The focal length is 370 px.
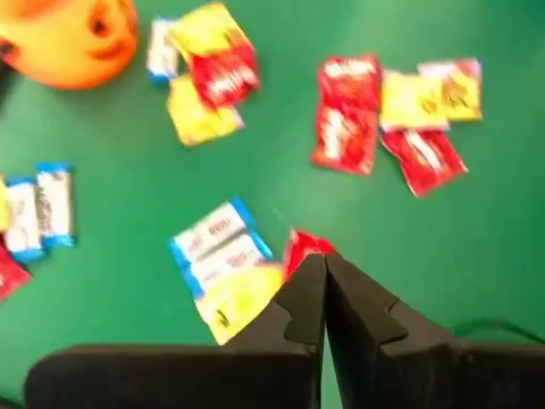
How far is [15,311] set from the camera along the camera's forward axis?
40.0 centimetres

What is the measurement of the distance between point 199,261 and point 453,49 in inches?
16.34

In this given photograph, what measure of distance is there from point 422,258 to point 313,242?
0.13 meters

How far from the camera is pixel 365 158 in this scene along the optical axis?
0.43 meters

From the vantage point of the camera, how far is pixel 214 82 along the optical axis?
0.45 m

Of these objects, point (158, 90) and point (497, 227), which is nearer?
point (497, 227)

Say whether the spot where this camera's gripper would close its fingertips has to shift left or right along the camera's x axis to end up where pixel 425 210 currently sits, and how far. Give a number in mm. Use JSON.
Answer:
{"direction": "right", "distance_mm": 162}

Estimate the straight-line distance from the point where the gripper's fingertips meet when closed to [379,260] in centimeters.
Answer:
31.9

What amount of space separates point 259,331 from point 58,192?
430 mm

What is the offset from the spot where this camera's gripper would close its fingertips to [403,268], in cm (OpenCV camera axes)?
(13.1, 5.2, 29.6)

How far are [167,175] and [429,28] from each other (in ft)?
1.26

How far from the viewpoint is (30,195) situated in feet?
1.37

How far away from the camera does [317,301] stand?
0.240 feet

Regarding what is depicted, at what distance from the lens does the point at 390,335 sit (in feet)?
0.19

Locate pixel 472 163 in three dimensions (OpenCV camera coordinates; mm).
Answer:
(242, -50, 430)

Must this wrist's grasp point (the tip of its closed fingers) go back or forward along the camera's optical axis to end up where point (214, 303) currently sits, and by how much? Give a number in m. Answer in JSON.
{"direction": "forward", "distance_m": 0.280}

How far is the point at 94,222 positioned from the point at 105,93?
0.16m

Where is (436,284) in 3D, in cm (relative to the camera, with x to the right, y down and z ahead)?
(18.4, 9.0, 40.0)

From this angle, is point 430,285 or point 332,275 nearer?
point 332,275

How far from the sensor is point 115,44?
411mm

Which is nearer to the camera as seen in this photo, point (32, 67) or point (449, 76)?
point (32, 67)

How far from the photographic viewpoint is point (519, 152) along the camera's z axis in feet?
1.42

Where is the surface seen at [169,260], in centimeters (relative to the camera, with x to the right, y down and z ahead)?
(-11.2, 6.2, 41.0)

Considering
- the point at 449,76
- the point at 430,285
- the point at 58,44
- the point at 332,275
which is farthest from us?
the point at 449,76

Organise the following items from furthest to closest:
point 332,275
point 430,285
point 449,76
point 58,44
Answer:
point 449,76 → point 430,285 → point 58,44 → point 332,275

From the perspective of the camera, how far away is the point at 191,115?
1.438 feet
